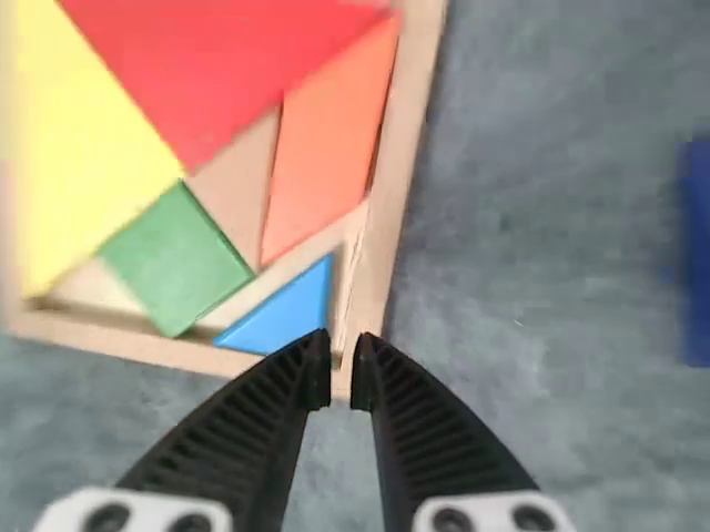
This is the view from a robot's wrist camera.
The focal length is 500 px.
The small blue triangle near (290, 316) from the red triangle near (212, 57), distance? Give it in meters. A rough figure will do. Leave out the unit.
0.08

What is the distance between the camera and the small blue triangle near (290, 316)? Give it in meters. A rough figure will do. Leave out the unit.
0.15

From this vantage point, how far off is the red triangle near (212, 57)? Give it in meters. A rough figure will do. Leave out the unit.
0.14

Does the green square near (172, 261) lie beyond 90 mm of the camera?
Yes

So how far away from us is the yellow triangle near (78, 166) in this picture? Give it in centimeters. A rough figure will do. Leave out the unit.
15

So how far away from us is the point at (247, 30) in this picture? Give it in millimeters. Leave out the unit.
134

